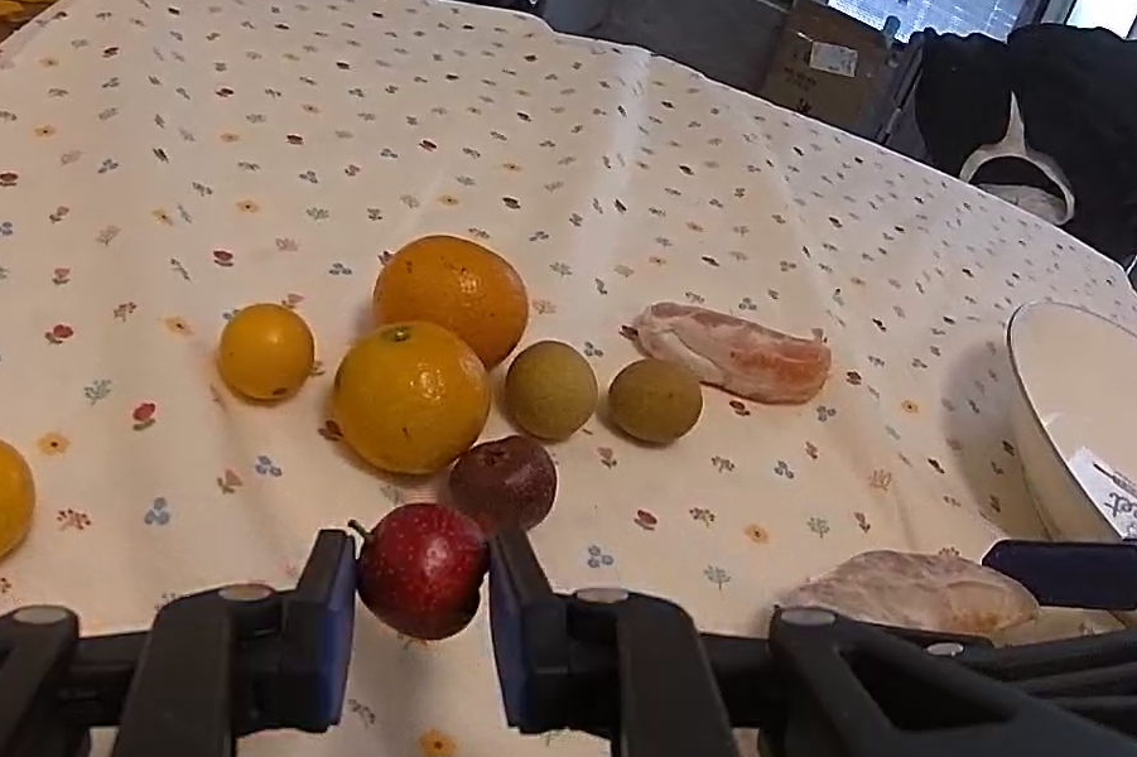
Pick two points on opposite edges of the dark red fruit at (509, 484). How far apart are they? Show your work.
True size ≈ 2.7 cm
Edges: (446, 492), (557, 478)
Size in pixels = √((557 - 446)² + (492 - 478)²) = 112 px
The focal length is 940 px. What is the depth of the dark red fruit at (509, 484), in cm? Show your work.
Depth = focal length · true size / size in pixels = 940 · 2.7 / 112 = 22.7 cm
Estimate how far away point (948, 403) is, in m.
0.342
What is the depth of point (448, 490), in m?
0.238
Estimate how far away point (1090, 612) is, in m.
0.210
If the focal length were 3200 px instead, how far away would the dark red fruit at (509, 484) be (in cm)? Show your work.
Depth = focal length · true size / size in pixels = 3200 · 2.7 / 112 = 77.1 cm
